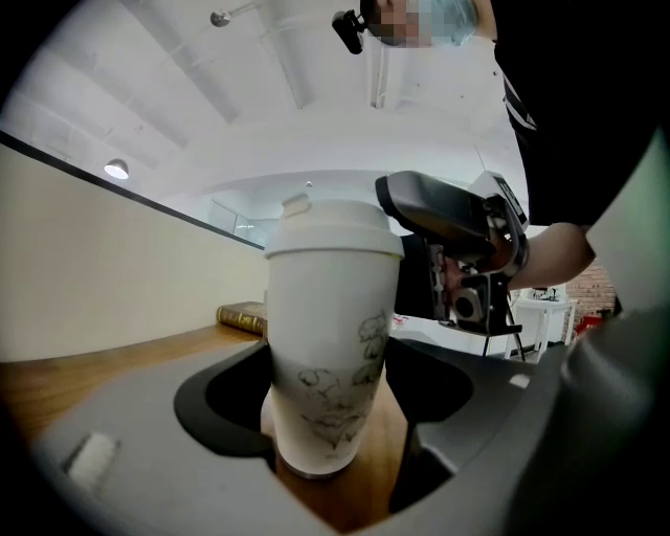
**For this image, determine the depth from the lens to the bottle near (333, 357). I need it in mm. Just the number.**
64

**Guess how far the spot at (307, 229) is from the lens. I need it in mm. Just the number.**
62

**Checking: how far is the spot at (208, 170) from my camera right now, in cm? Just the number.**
205.3

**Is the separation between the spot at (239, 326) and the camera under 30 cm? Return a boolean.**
False

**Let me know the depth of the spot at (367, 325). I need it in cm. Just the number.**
6.7

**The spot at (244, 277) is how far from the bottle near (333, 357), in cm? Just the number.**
54.6

